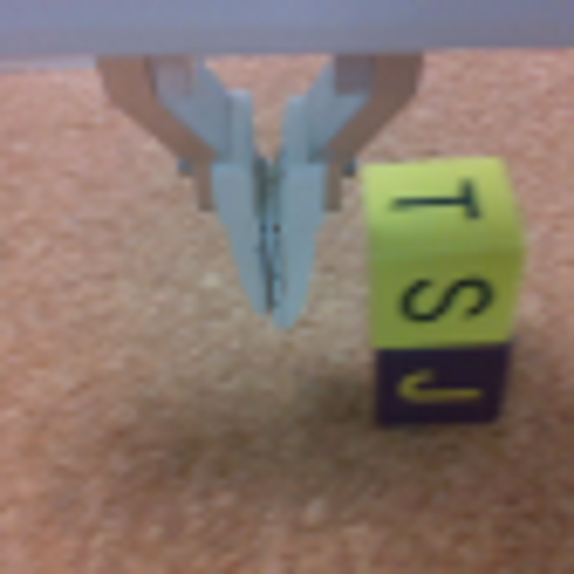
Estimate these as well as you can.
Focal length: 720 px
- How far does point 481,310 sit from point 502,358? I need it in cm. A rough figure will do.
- 2 cm
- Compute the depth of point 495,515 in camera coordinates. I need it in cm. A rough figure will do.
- 18 cm
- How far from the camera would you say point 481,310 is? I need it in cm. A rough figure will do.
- 17 cm
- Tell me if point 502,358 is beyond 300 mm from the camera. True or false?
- false
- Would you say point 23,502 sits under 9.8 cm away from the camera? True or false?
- false
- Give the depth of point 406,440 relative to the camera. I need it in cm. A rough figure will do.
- 20 cm
